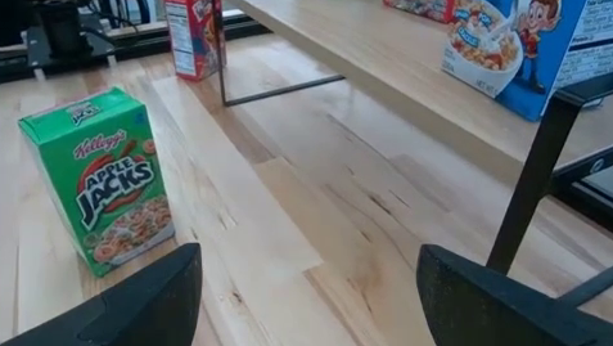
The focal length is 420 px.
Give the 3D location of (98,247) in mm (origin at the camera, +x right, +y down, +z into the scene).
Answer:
(-153, 55, 291)

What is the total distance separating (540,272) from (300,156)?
9.45 inches

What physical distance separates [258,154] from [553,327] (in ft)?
1.296

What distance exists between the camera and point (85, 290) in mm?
294

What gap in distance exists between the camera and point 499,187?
410 millimetres

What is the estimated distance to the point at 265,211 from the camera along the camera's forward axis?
1.224ft

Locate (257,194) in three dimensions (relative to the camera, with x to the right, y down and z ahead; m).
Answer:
(-0.047, 0.021, 0.392)

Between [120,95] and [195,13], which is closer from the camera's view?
[120,95]

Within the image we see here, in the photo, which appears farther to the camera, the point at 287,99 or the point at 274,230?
the point at 287,99

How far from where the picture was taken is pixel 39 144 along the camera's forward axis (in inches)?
9.20

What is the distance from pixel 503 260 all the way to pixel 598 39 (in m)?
0.104

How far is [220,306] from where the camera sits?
0.287 meters

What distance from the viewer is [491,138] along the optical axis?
193 mm

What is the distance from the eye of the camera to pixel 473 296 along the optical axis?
8.2 centimetres

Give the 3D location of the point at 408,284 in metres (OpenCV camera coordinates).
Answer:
(0.075, 0.083, 0.310)

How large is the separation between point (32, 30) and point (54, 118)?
0.590m

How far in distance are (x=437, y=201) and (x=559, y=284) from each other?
115mm

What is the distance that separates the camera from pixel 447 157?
1.475 ft

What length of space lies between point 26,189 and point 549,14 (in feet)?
1.442

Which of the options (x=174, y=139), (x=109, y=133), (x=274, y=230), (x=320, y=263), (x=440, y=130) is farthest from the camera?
(x=174, y=139)

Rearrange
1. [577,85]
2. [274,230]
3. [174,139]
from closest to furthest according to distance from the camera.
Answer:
[577,85] < [274,230] < [174,139]

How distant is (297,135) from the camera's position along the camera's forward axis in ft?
1.578

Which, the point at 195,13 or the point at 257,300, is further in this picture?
the point at 195,13
